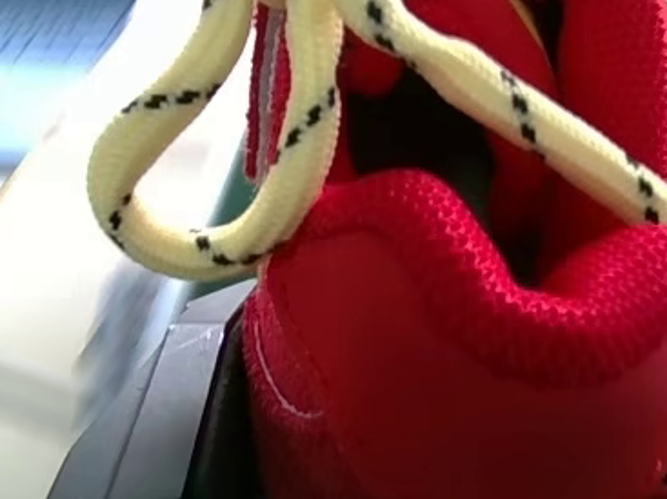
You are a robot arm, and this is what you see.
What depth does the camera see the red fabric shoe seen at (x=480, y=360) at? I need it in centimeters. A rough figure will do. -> roughly 6 centimeters
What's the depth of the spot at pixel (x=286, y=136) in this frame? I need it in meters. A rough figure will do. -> roughly 0.06 meters
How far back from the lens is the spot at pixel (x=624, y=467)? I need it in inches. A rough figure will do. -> roughly 2 inches
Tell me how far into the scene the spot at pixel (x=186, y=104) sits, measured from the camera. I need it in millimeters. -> roughly 63 millimeters
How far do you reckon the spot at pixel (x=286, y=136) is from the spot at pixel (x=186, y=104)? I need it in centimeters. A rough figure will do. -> roughly 1 centimeter
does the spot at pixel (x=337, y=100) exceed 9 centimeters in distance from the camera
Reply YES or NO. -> NO
